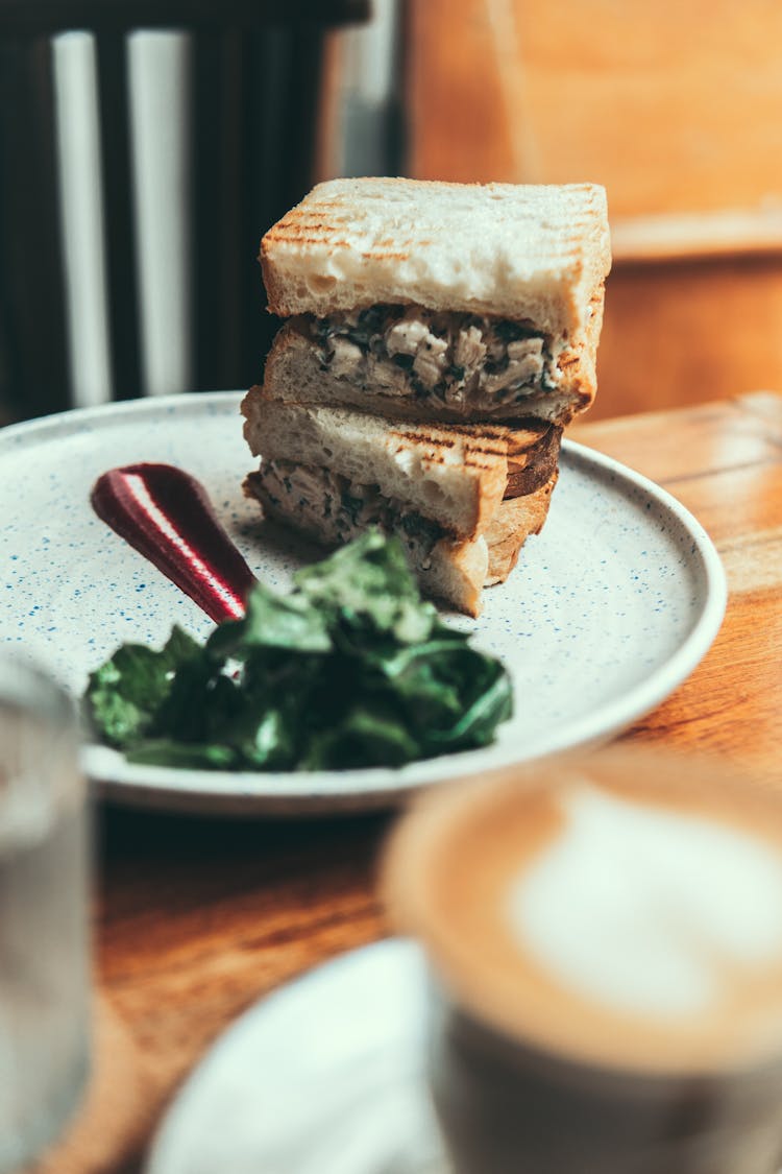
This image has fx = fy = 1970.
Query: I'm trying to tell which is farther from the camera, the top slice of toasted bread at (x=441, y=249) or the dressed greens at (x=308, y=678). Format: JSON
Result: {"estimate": "top slice of toasted bread"}
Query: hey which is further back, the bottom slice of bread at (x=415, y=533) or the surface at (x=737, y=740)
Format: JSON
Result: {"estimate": "bottom slice of bread at (x=415, y=533)"}
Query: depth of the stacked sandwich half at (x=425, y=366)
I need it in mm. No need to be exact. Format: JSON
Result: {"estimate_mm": 639}
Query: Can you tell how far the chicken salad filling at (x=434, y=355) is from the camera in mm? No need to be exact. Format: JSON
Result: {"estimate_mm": 637}
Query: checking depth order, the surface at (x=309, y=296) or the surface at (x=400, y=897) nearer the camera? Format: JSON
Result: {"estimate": "surface at (x=400, y=897)"}
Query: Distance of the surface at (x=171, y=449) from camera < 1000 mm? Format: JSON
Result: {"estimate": true}
